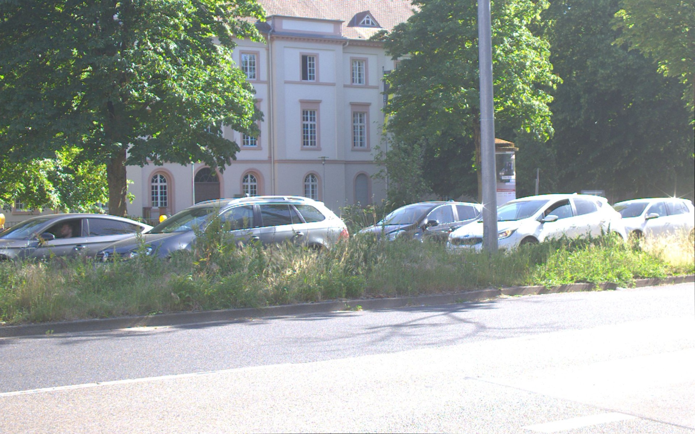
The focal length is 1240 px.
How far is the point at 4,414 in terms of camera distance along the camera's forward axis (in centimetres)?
890

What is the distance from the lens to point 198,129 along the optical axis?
35.1 meters

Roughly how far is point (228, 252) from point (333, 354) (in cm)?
465

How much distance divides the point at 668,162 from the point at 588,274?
129 feet

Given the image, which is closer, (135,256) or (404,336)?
(404,336)

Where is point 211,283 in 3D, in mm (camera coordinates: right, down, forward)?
(-1676, 883, 15586)

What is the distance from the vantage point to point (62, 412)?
9.02 metres

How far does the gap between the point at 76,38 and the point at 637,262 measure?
19.9 m

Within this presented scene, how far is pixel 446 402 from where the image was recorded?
9.52m

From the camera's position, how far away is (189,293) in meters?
15.2

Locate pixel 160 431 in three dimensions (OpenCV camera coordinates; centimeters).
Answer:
(-123, 145, 826)

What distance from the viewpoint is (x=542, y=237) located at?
23.6 metres

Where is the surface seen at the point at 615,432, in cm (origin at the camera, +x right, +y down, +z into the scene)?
(182, 147, 833)

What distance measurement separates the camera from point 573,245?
20.8 meters

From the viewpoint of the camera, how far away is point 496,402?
954cm

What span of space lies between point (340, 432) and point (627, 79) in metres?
49.2

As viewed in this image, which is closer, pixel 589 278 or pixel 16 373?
pixel 16 373

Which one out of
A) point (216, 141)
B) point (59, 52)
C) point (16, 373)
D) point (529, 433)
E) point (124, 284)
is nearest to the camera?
point (529, 433)

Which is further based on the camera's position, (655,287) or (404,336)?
(655,287)

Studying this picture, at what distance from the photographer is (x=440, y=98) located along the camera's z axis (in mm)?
45666

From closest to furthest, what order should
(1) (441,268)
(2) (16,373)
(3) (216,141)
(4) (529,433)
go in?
(4) (529,433) < (2) (16,373) < (1) (441,268) < (3) (216,141)

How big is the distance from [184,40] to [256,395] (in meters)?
28.2

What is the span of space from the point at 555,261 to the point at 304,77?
59969mm
